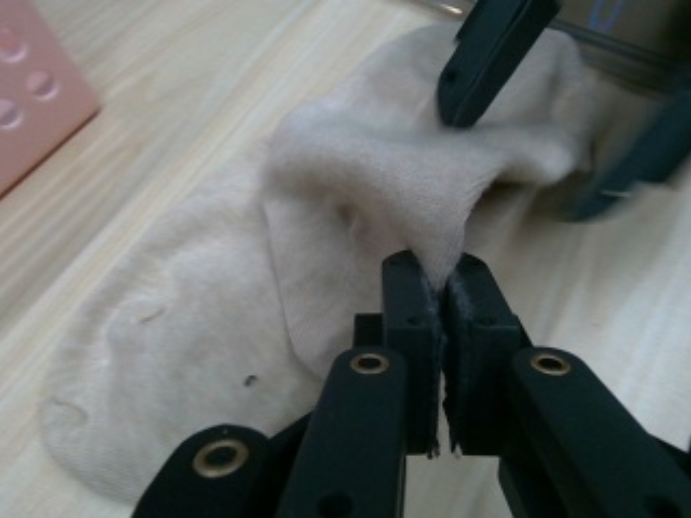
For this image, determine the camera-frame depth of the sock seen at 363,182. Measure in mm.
116 mm

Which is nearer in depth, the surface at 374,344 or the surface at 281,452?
the surface at 281,452

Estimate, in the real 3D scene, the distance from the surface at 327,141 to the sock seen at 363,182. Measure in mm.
23 mm

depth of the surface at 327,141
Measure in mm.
131 mm

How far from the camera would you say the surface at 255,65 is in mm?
193 mm

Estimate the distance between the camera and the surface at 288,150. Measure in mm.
146 mm

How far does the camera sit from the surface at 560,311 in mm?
130 mm

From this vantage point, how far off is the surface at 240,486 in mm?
54 mm

